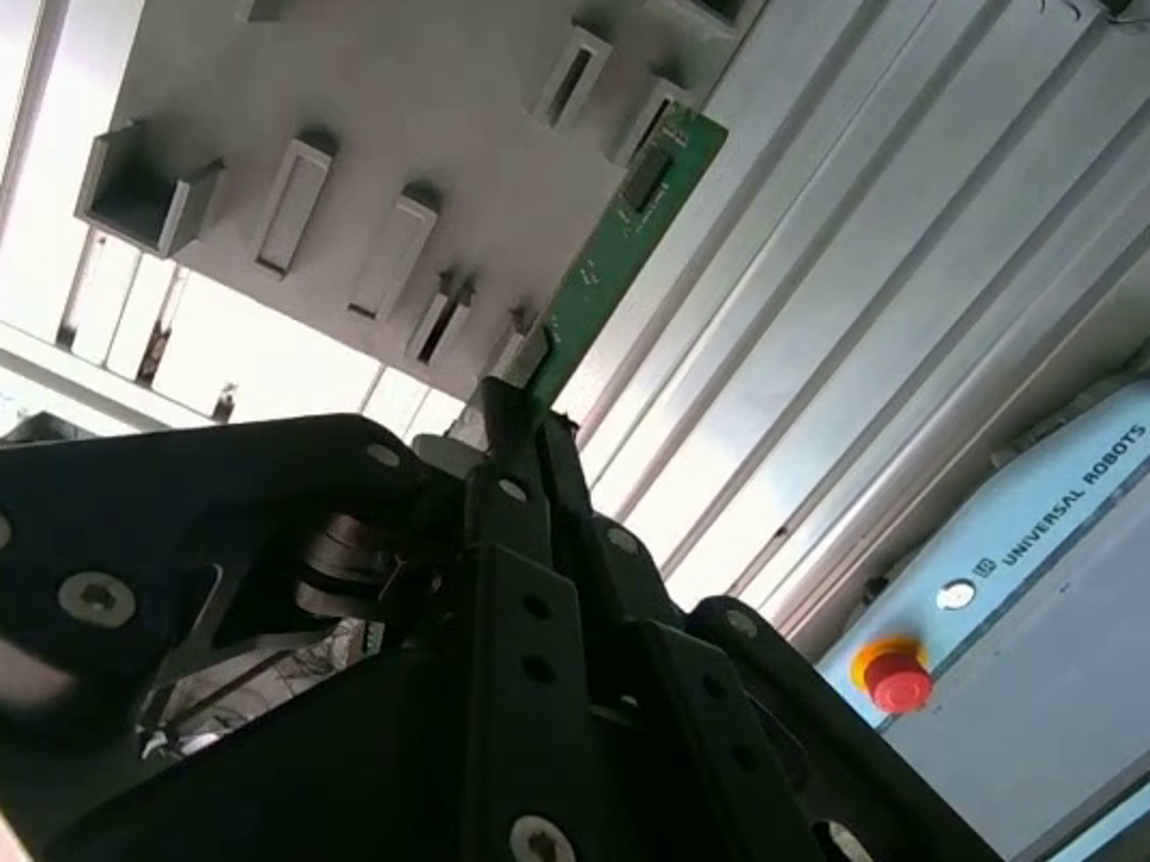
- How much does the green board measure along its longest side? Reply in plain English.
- It measures roughly 0.058 metres.
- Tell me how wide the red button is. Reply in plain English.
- About 0.030 metres.
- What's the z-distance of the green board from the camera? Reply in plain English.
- 0.153 metres.
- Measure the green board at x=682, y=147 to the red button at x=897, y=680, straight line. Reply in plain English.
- I'd say 0.338 metres.
